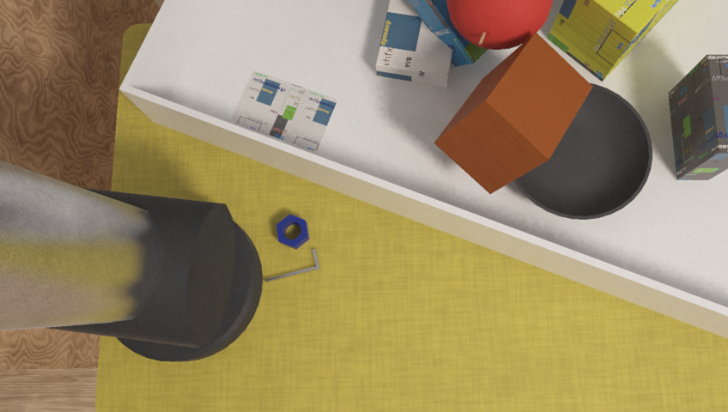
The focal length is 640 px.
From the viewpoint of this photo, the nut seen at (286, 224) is fifty-six centimetres away.
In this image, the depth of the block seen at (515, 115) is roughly forty-five centimetres.
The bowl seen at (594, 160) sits fifty-six centimetres from the camera.
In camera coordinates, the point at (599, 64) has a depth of fifty-seven centimetres.
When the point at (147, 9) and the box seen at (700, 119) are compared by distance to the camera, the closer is the box seen at (700, 119).
